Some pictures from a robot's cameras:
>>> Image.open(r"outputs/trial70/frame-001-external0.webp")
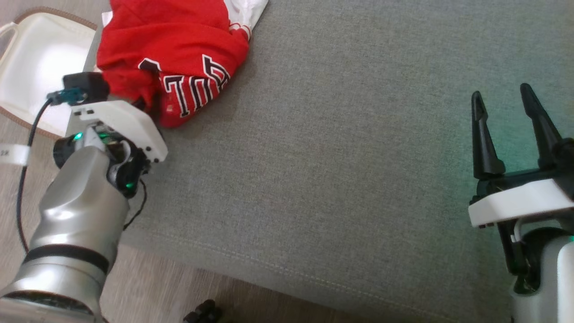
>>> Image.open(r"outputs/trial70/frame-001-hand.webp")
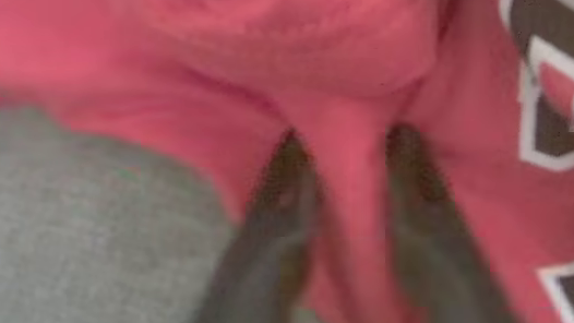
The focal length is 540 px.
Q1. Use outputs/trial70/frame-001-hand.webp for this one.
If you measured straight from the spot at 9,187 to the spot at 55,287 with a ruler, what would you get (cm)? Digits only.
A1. 2.3

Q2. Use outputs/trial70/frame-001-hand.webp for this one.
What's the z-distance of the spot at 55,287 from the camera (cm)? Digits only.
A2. 10.8

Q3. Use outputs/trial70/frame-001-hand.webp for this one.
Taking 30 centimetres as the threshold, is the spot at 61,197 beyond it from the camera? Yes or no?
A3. no

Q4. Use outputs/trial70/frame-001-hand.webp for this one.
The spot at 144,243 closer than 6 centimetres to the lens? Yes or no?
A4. no

